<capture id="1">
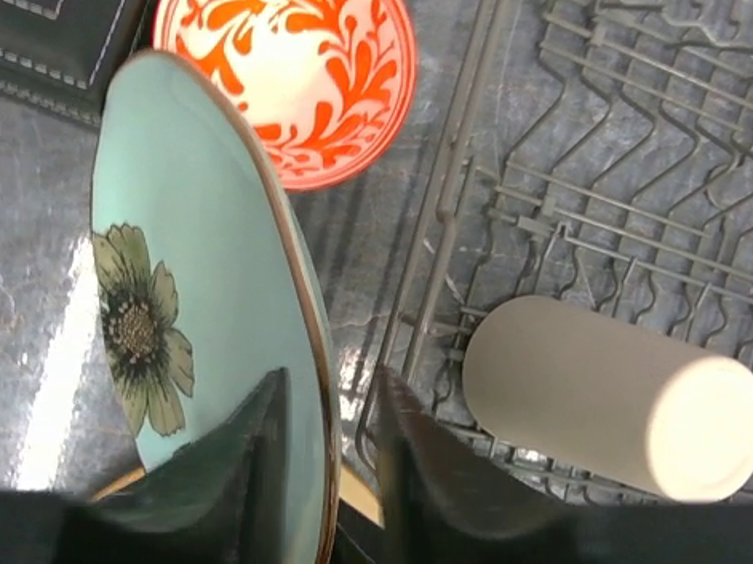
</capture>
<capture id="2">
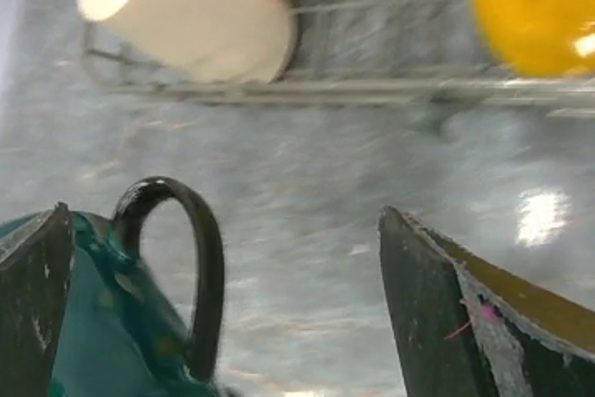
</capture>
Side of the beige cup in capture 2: left.
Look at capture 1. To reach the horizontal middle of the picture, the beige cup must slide left.
